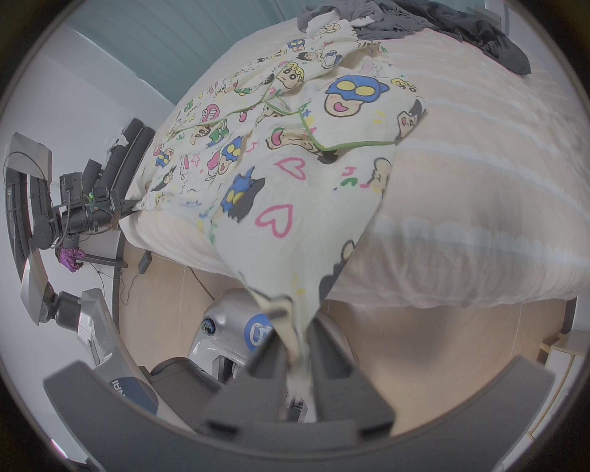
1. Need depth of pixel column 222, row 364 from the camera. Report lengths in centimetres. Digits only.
31.1
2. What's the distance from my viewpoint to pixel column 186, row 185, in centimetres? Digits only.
19.6
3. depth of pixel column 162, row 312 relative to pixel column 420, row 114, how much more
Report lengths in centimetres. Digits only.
70.0
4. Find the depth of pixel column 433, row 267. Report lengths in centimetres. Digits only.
9.6
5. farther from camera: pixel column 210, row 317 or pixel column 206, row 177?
pixel column 210, row 317
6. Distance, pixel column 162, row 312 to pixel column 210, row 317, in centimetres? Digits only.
87.8
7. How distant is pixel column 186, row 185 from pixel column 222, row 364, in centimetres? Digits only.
41.4
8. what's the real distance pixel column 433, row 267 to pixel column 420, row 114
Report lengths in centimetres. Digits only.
13.5
